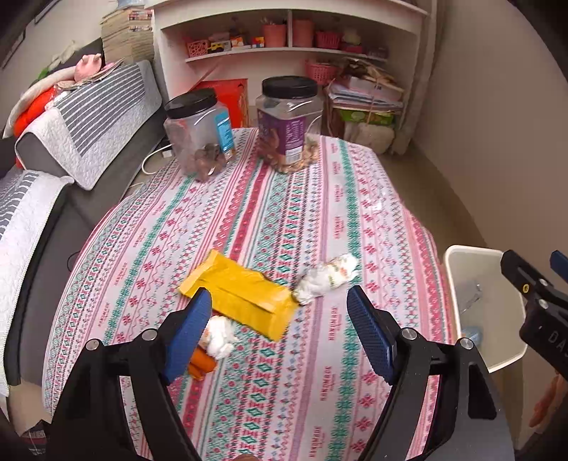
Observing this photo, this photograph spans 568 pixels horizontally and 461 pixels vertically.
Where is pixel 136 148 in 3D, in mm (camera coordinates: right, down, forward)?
(-638, -385, 769)

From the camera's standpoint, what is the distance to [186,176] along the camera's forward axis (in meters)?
0.411

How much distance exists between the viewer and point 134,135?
2.388ft

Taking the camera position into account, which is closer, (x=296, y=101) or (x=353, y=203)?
(x=296, y=101)

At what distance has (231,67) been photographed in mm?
875

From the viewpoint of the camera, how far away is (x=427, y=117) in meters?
0.715

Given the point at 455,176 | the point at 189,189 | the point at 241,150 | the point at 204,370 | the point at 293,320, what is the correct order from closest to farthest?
the point at 204,370 < the point at 293,320 < the point at 189,189 < the point at 241,150 < the point at 455,176

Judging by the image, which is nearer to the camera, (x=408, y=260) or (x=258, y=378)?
(x=258, y=378)

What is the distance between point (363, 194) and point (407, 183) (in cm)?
60.9

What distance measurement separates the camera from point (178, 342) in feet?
0.232

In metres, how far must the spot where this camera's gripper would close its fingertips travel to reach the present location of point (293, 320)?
0.125

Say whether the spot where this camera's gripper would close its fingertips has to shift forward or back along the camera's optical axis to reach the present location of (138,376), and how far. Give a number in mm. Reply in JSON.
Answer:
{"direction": "back", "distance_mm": 83}

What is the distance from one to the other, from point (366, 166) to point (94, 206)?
0.827 metres

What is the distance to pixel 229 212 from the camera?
34.4cm

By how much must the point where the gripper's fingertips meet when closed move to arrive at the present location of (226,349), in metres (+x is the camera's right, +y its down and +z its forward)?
(-0.054, 0.082, 0.067)

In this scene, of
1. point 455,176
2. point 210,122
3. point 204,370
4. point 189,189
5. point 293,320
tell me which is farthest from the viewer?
point 455,176

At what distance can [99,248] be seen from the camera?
297mm

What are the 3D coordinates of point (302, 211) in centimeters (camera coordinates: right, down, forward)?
(3.6, -3.6, 33.9)

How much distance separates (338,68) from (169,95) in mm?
730

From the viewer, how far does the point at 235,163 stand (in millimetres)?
418

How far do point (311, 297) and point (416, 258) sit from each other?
0.580 feet

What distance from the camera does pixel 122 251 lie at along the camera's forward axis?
29.5cm

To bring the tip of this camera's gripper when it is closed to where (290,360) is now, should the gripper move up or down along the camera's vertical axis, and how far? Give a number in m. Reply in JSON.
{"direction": "down", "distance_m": 0.102}

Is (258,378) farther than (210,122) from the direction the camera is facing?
No

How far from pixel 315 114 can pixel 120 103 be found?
794 millimetres

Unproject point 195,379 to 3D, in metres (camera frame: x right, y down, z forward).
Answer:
(-0.094, 0.162, 0.192)

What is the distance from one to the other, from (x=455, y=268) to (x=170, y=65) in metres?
1.100
